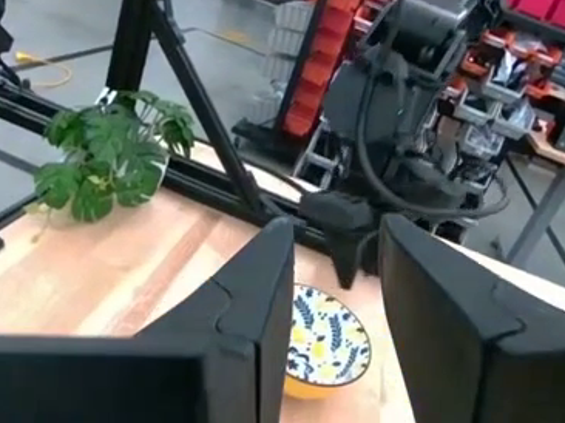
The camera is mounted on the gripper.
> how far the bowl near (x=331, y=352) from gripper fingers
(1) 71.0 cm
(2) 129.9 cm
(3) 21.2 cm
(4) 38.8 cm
(4)
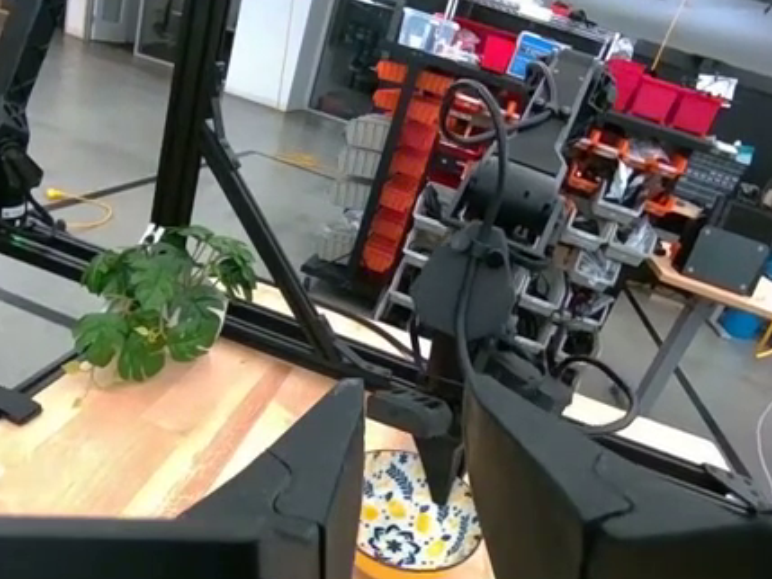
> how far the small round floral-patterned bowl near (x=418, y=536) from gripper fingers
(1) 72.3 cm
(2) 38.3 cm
(2)
